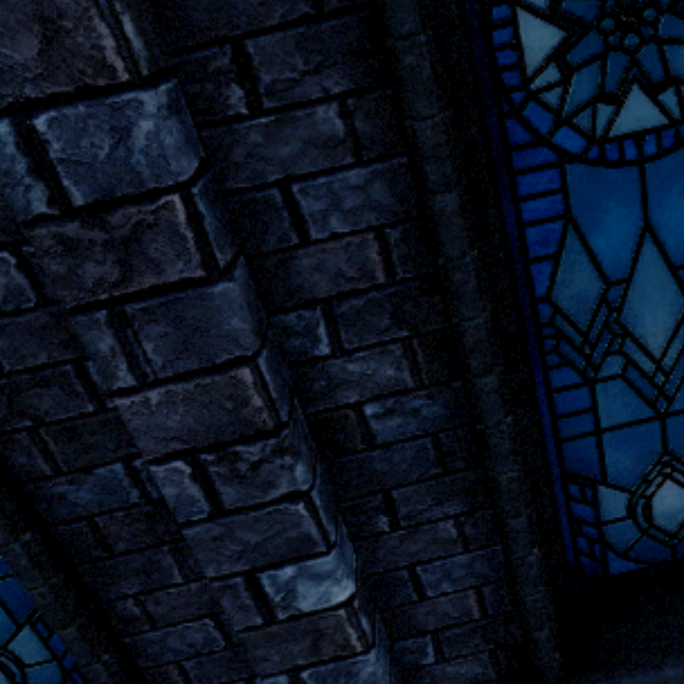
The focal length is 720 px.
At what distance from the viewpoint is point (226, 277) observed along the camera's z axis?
6.58 feet

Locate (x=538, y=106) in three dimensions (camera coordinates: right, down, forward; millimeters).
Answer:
(631, -738, 2230)

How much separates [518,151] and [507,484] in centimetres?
112

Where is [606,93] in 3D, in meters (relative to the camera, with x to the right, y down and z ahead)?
(0.84, -0.78, 2.20)

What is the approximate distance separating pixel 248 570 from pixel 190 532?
0.76 ft

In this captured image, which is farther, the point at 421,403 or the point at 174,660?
the point at 174,660

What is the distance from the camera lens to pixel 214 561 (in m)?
2.39

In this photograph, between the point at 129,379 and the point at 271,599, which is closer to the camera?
the point at 129,379

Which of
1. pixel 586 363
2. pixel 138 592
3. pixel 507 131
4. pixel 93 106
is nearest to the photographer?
pixel 93 106

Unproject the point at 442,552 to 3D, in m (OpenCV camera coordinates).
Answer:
(0.40, 0.81, 2.71)

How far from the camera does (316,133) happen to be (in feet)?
6.81

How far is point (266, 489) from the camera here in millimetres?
2265

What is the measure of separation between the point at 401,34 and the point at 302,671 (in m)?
2.12

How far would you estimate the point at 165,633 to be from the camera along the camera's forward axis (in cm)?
290

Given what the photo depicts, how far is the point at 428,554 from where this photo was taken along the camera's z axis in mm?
2712

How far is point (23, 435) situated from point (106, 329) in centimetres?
70

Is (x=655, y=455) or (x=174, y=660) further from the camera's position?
(x=174, y=660)

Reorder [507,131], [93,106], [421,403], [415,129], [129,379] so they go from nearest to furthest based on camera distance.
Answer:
[93,106] → [415,129] → [129,379] → [507,131] → [421,403]

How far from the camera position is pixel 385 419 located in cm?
246

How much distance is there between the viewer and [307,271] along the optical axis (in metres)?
2.25

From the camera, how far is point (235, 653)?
9.67ft

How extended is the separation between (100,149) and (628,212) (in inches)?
63.3

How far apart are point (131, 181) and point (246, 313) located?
0.43m
